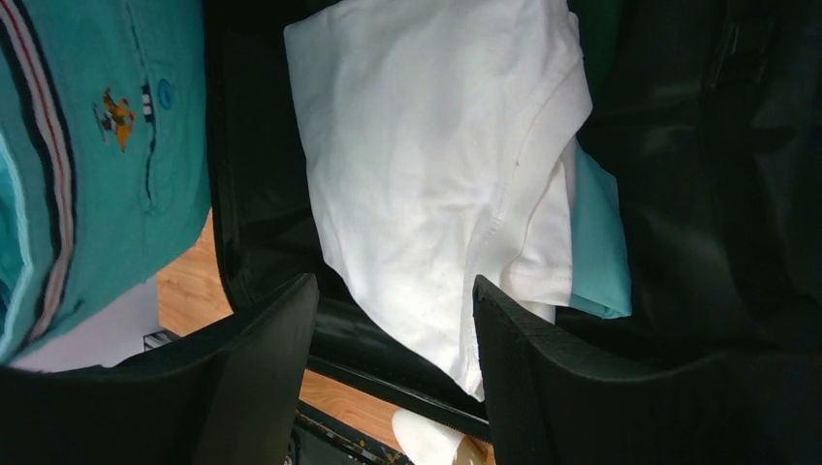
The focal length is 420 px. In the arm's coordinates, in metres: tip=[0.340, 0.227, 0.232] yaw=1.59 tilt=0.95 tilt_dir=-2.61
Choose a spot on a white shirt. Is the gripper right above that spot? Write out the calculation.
White shirt: at (436, 145)
Spot straight below the gripper: (502, 252)
Gap right in the picture ~ -0.044 m
Gap up in the picture ~ 0.062 m
Picture right, in the arm's axes = (cos(yaw), sin(yaw)) = (cos(1.59), sin(1.59)) = (-0.019, 1.000)
Picture up, in the arm's axes = (-sin(yaw), cos(yaw)) = (-1.000, -0.019)
Move = gap right * picture right + gap up * picture up = -0.044 * (-0.019, 1.000) + 0.062 * (-1.000, -0.019) = (-0.061, -0.045) m
Target = tip + move = (0.340, 0.227) + (-0.061, -0.045) = (0.279, 0.182) m
Length of the move = sqrt((-0.061)**2 + (-0.045)**2) = 0.076 m
Lined up (within 0.02 m)? 0.076 >= 0.02, so no
